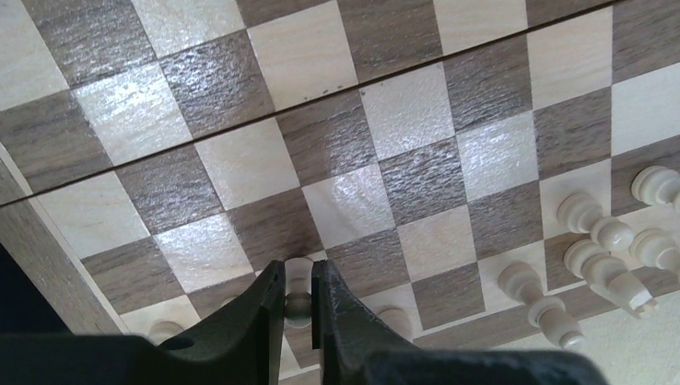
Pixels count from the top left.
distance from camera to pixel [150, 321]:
17 cm
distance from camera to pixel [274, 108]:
14 cm
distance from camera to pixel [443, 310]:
18 cm
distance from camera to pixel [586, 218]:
16 cm
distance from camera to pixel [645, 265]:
19 cm
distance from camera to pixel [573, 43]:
14 cm
